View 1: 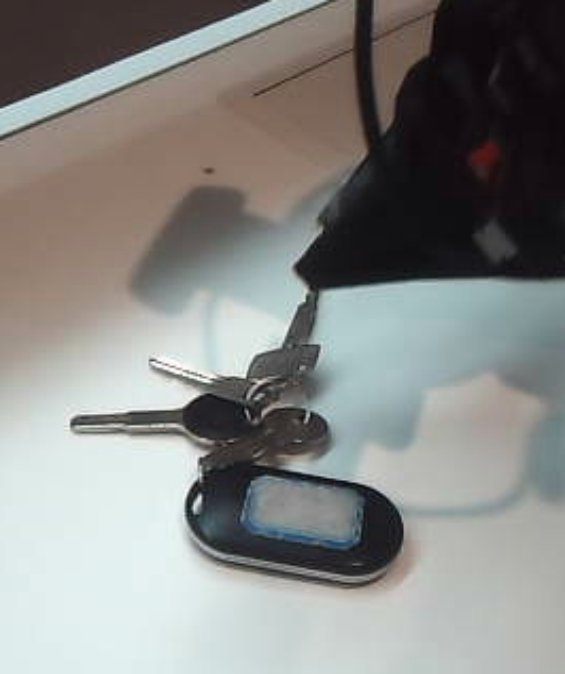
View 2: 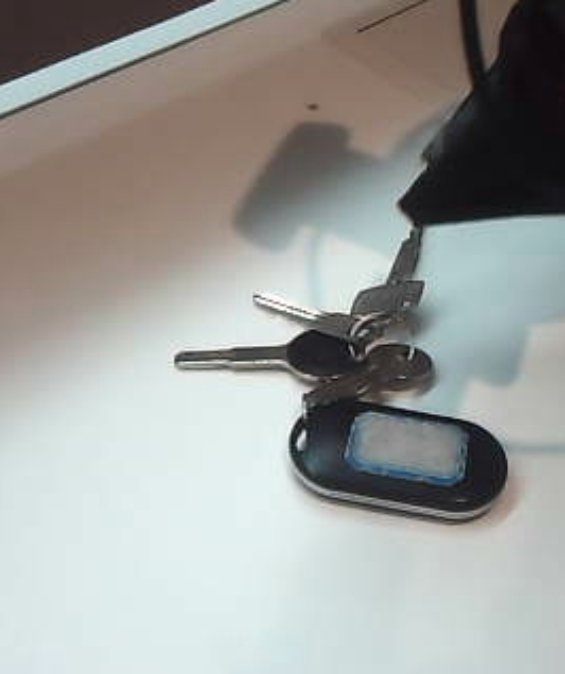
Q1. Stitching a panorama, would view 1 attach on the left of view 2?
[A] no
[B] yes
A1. [A]

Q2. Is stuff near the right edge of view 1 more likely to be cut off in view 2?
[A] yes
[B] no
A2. [A]

